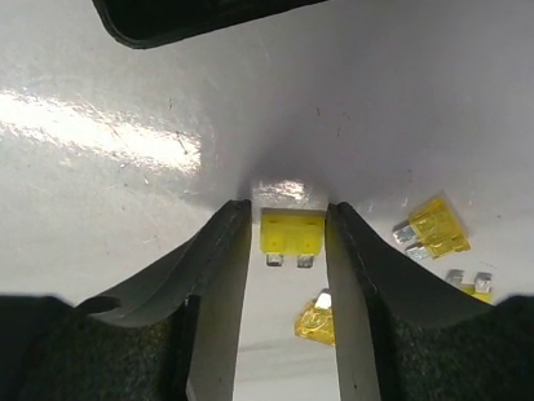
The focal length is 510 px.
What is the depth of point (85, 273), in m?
0.161
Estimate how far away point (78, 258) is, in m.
0.158
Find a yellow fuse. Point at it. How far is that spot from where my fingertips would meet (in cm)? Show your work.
Where the fingertips would meet: pixel (277, 212), depth ~ 14.9 cm
Yellow fuse: pixel (288, 232), depth ~ 14.9 cm
Forward = object depth - fingertip depth = 14.9 - 14.9 = 0.0 cm
Right of the fingertips ~ 0.3 cm
Down from the fingertips ~ 0.6 cm
Straight-line distance = sqrt(forward**2 + right**2 + down**2) = sqrt(0.0**2 + 0.3**2 + 0.6**2) = 0.7 cm
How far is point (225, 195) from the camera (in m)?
0.148
